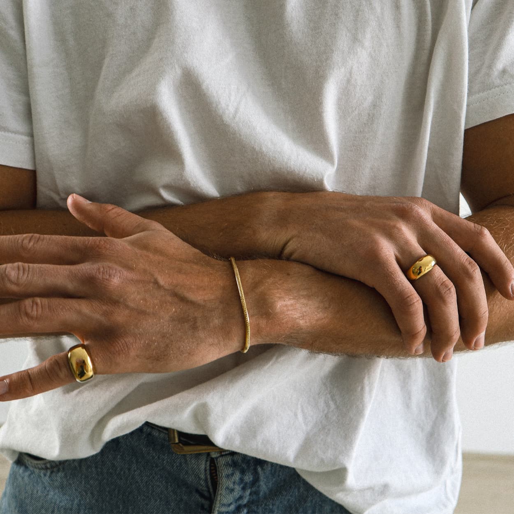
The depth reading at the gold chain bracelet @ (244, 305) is 51.1 cm.
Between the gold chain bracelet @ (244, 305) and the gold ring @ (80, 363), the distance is 11.2 cm.
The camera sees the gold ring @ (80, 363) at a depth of 47.8 cm.
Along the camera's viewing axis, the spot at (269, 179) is 58.2 cm out.
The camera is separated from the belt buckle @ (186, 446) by 61.2 cm.
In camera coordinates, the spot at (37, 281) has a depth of 47.9 cm.
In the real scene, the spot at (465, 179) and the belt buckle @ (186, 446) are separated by 30.7 cm, point to point.
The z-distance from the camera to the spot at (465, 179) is 60.3 cm.
